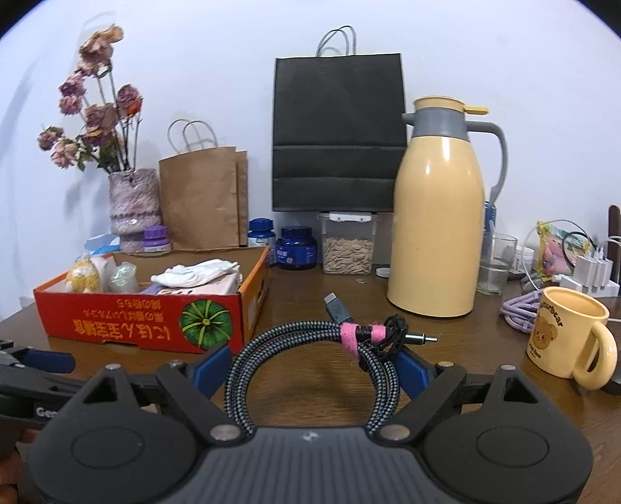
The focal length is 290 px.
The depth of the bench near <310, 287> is 0.49 metres.
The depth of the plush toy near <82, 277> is 0.29 metres.
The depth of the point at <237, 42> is 0.50 metres.
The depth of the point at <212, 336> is 0.28 metres.
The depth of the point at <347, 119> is 0.47 metres.
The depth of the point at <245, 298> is 0.28 metres.
